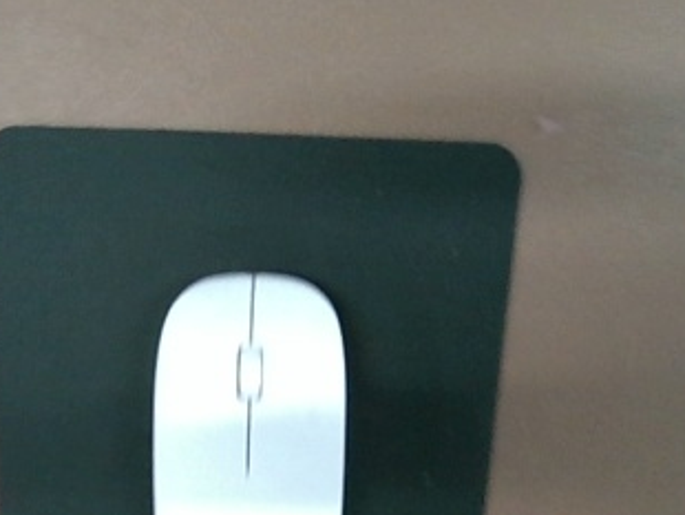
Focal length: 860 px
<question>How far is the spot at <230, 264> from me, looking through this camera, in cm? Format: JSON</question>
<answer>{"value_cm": 27.1}</answer>
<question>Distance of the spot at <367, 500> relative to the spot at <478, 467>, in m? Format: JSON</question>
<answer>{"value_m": 0.038}</answer>
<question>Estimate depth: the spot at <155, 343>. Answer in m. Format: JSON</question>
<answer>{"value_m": 0.273}</answer>
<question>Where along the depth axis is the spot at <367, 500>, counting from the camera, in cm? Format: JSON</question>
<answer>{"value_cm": 28.4}</answer>
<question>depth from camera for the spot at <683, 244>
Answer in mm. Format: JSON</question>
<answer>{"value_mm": 279}</answer>
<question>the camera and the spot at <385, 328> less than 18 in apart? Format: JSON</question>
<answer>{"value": true}</answer>
